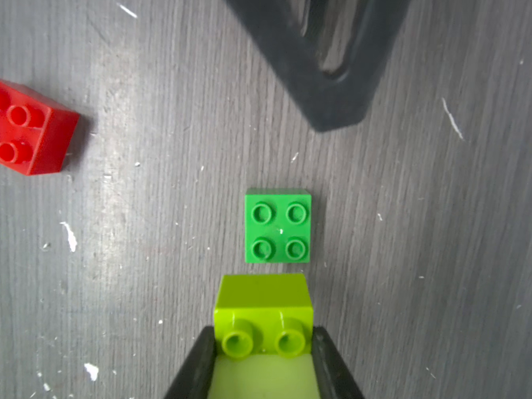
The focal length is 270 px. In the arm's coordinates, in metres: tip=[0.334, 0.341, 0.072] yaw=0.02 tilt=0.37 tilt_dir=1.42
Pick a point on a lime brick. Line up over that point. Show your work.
Lime brick: pixel (265, 389)
Spot straight below the gripper: (276, 339)
Gap right in the picture ≈ -0.004 m
Gap up in the picture ≈ -0.001 m
Picture right, in the arm's axes = (cos(yaw), sin(yaw)) = (cos(0.02), sin(0.02)) = (1.000, 0.020)
Picture up, in the arm's axes = (-sin(yaw), cos(yaw)) = (-0.020, 1.000)
Move = gap right · picture right + gap up · picture up = -0.004 · (1.000, 0.020) + (-0.001) · (-0.020, 1.000) = (-0.004, -0.001) m
New position = tip + move = (0.334, 0.341) + (-0.004, -0.001) = (0.330, 0.340) m
Length of the move = √((-0.004)² + (-0.001)²) = 0.004 m
Already lined up (within 0.02 m)? 0.004 < 0.02, so yes
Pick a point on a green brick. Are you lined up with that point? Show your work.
Green brick: pixel (278, 209)
Spot straight below the gripper: (276, 339)
Gap right in the picture ≈ 0.003 m
Gap up in the picture ≈ 0.037 m
Picture right, in the arm's axes = (cos(yaw), sin(yaw)) = (cos(0.02), sin(0.02)) = (1.000, 0.020)
Picture up, in the arm's axes = (-sin(yaw), cos(yaw)) = (-0.020, 1.000)
Move = gap right · picture right + gap up · picture up = 0.003 · (1.000, 0.020) + 0.037 · (-0.020, 1.000) = (0.002, 0.037) m
New position = tip + move = (0.334, 0.341) + (0.002, 0.037) = (0.336, 0.378) m
Length of the move = √(0.002² + 0.037²) = 0.037 m
Lined up (within 0.02 m)? 0.037 ≥ 0.02, so no
